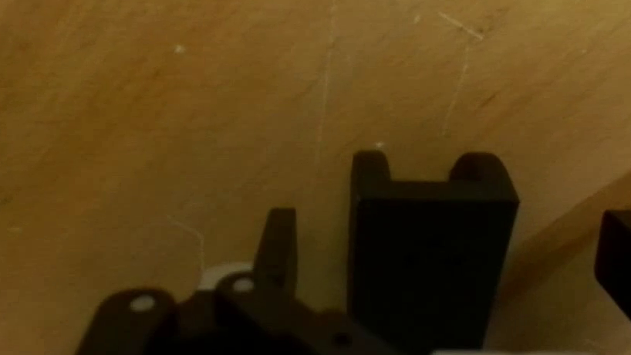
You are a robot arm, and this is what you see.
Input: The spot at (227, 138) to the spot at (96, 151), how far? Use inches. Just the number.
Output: 1.9
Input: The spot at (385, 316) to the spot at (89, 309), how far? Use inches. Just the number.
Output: 5.4
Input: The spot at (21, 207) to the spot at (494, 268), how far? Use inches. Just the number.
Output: 6.8
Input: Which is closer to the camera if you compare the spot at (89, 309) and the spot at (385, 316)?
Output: spot at (385, 316)
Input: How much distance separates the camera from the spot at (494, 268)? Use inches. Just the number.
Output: 6.8
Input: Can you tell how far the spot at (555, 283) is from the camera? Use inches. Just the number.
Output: 9.1
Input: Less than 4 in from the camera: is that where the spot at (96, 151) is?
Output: nope
